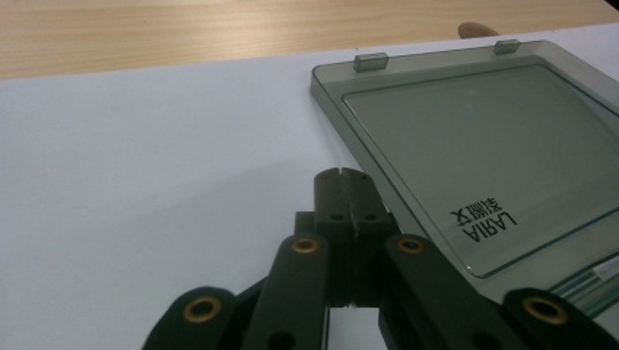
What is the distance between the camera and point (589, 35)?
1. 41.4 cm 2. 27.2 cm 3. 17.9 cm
2
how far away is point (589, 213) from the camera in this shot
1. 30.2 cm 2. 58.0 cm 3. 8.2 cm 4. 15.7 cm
4
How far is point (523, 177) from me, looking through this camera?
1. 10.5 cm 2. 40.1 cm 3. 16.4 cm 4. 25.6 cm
3
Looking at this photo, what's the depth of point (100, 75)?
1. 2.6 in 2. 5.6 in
2
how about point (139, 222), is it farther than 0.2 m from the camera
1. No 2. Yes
1
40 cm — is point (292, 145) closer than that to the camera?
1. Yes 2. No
1
